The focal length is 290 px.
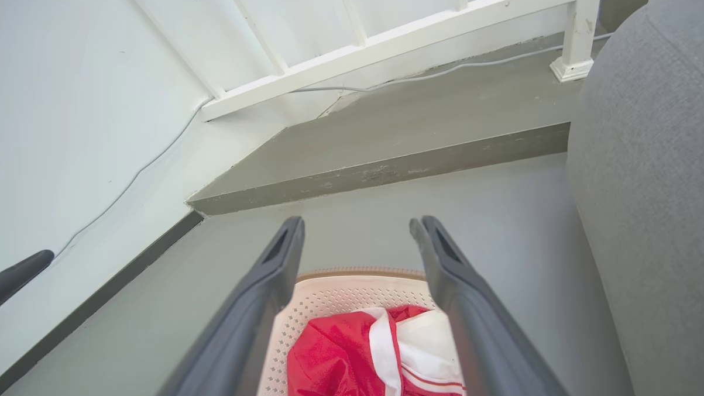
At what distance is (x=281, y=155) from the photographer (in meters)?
0.790

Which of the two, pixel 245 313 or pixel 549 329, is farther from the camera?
pixel 549 329

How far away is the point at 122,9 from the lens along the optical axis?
1.849ft

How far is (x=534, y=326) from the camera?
14.97 inches

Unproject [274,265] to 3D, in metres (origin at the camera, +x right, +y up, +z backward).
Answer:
(-0.021, -0.019, -0.080)

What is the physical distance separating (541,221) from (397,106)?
0.426 meters

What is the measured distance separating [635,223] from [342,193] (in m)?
0.540

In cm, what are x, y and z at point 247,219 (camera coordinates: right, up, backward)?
(-28.4, -5.7, -78.0)

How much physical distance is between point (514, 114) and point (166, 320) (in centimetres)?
88.7

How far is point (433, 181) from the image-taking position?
61.2cm

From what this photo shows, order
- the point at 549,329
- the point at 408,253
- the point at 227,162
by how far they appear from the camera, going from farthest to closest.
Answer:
the point at 227,162
the point at 408,253
the point at 549,329

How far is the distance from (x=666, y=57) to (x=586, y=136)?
0.379 feet

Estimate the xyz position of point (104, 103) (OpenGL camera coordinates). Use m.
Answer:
(-0.551, 0.210, -0.613)

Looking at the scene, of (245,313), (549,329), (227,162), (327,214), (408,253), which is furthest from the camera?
(227,162)

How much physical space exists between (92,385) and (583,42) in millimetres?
1276

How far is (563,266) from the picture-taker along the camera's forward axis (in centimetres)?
41.3

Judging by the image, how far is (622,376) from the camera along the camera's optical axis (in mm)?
311

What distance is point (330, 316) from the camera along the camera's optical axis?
43.6 cm

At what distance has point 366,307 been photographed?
43.1 centimetres

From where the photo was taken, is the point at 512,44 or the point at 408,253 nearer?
the point at 408,253

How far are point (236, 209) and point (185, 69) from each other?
379 mm

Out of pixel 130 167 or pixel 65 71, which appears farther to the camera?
pixel 130 167

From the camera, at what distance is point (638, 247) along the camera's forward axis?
0.223 metres
